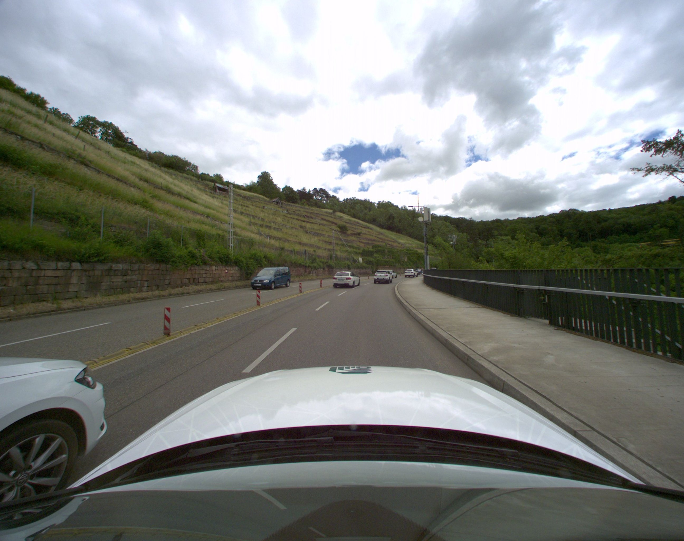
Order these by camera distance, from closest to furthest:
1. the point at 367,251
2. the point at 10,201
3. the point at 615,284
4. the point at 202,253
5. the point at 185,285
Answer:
the point at 615,284 → the point at 10,201 → the point at 185,285 → the point at 202,253 → the point at 367,251

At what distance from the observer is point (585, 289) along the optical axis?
5.01m

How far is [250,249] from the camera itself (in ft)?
87.2

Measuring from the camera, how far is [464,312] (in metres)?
7.96

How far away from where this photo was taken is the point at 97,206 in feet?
45.0

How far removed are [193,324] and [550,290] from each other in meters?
9.44

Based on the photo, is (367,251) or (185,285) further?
(367,251)

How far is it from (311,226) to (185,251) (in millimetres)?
57520

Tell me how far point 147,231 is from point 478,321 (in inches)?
687

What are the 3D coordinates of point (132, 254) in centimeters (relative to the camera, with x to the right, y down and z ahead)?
(-1076, -71, 1287)

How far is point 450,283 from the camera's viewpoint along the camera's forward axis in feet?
44.4

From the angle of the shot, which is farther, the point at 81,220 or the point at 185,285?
the point at 185,285

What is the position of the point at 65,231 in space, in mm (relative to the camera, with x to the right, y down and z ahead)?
(-12706, -1659, 11574)

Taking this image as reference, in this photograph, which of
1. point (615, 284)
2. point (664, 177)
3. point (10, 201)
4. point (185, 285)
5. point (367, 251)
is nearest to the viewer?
point (615, 284)

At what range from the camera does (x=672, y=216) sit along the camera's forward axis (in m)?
9.87

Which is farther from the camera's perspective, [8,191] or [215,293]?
[215,293]

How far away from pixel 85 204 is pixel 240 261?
10.4 m

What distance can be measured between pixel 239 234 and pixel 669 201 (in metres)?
34.4

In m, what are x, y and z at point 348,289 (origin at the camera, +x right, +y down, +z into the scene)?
(0.11, 1.63, 20.86)

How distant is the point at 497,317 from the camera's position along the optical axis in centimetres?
713

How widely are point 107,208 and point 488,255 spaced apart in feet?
67.4

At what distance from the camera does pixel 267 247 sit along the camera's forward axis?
113ft

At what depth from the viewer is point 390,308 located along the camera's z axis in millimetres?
10489
